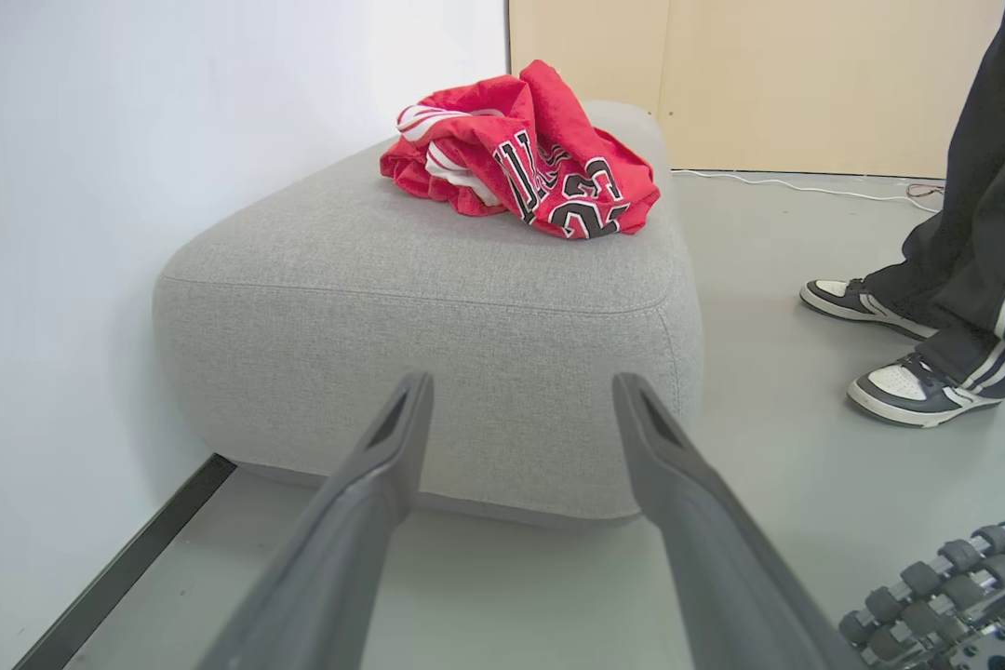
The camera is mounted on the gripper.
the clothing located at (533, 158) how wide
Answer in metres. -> About 0.140m.
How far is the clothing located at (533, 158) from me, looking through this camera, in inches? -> 15.1in, roughly.
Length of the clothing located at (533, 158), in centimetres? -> Best guess, 24.3cm.
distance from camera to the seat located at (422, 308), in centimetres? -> Roughly 36.4cm from the viewpoint.
